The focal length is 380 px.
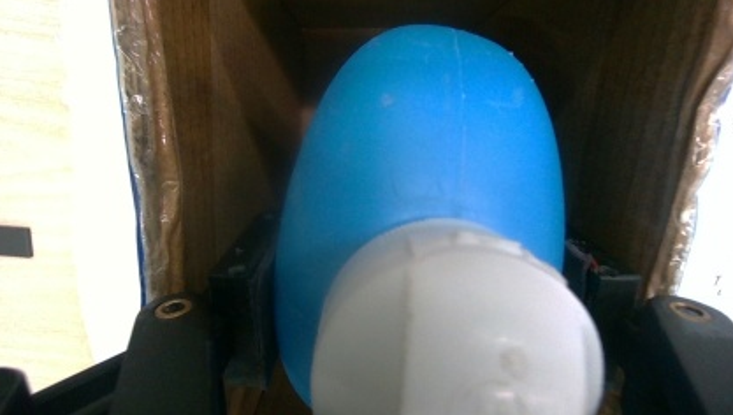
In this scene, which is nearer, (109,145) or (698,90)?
(698,90)

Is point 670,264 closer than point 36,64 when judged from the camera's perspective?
Yes

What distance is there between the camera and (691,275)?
250 mm

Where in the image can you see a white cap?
[454, 331]

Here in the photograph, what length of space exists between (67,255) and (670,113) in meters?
0.30

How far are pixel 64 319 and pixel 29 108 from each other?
5.34 inches

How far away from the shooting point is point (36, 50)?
0.21 meters

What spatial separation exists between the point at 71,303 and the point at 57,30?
0.548ft

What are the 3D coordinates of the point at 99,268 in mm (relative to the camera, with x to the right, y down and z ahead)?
(-165, 38, 232)

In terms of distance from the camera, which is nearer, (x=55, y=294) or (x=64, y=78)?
(x=64, y=78)

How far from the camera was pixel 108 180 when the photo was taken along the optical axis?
0.22 meters

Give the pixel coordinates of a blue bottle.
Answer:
(431, 155)

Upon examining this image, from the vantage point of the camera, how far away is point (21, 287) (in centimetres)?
24.4

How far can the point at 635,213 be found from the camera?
0.07m

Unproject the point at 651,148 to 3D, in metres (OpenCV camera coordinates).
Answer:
(0.057, -0.012, 0.076)

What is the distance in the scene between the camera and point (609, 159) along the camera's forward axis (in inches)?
3.11

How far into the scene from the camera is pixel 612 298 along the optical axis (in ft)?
0.23

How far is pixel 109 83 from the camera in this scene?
0.687 feet

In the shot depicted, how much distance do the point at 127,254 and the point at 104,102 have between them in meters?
0.09
